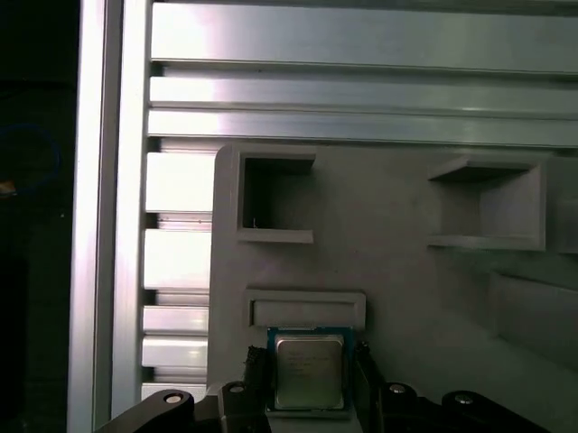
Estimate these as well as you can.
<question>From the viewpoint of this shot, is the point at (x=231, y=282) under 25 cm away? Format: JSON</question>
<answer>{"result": true}</answer>
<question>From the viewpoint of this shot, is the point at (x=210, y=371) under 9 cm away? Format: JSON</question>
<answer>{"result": false}</answer>
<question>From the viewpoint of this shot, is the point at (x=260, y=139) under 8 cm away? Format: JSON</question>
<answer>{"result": false}</answer>
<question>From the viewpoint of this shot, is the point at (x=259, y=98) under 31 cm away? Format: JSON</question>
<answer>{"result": true}</answer>
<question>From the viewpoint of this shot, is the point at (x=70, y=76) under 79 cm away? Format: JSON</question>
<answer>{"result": false}</answer>
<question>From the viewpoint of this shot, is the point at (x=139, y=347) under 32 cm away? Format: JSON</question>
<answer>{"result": true}</answer>
